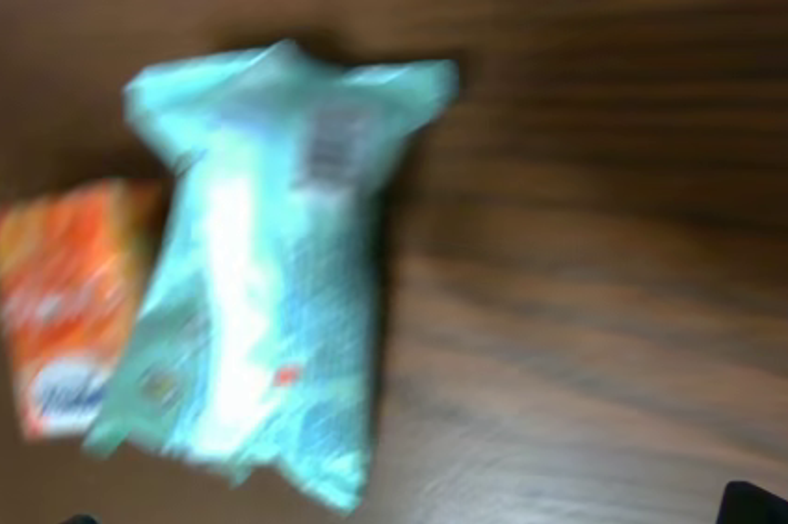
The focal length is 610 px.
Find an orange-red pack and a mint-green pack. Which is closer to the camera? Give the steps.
Orange-red pack: pixel (67, 240), depth ≈ 17.6 cm
Mint-green pack: pixel (277, 129), depth ≈ 13.8 cm
Depths: 13.8 < 17.6
Closer: mint-green pack
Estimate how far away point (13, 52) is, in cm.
21.6
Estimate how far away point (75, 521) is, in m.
0.09
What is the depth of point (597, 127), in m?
0.15
